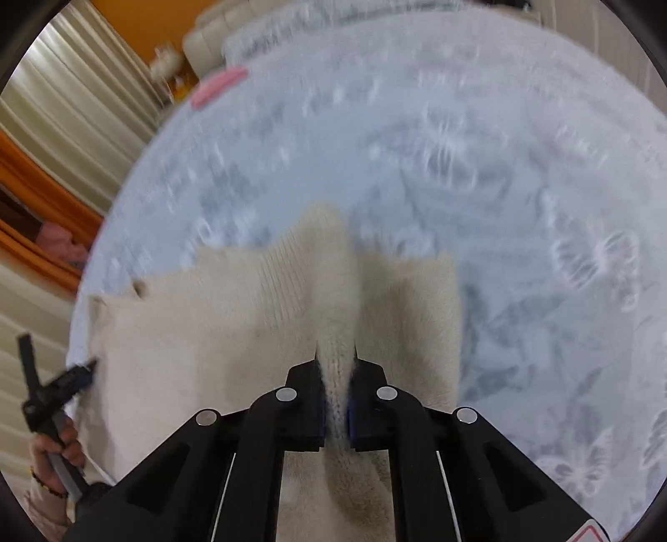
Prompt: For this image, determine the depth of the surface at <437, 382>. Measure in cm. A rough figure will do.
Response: 13 cm.

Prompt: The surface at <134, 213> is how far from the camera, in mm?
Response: 458 mm.

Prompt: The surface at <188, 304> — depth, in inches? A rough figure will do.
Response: 9 in.

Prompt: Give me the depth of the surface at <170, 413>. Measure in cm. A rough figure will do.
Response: 19 cm.

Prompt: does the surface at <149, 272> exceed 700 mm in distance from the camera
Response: No.

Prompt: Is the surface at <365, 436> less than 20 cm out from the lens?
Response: Yes.

